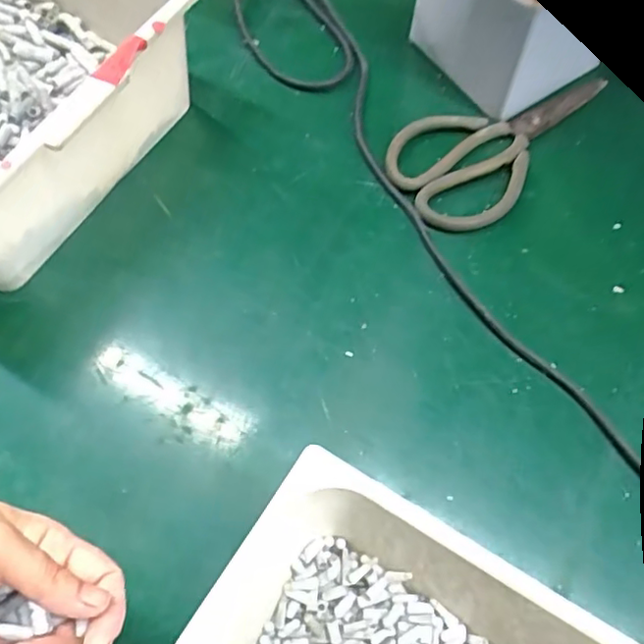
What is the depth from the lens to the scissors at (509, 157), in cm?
52.5
